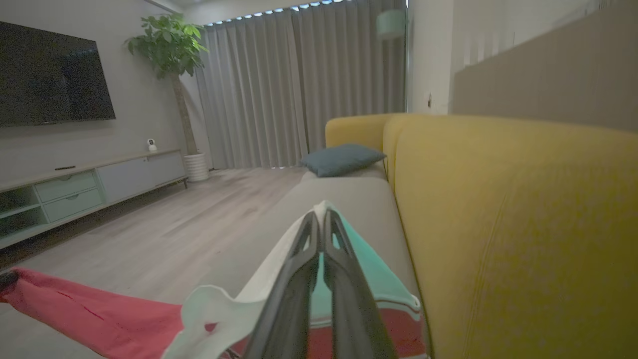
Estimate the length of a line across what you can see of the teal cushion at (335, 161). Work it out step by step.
Actual size ~ 46.8 cm
Endpoints: (308, 168), (377, 151)
Size in the image = sqrt((377 - 308)**2 + (168 - 151)**2) = 71 px
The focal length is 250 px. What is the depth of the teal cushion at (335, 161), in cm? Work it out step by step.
Distance from the camera = focal length * actual size / size in the image = 250 * 46.8 / 71 = 164.8 cm
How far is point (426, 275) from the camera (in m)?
0.54
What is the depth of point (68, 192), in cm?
178.8
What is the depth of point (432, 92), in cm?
183.5
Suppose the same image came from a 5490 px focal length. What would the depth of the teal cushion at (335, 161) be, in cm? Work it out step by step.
Distance from the camera = focal length * actual size / size in the image = 5490 * 46.8 / 71 = 3618.8 cm
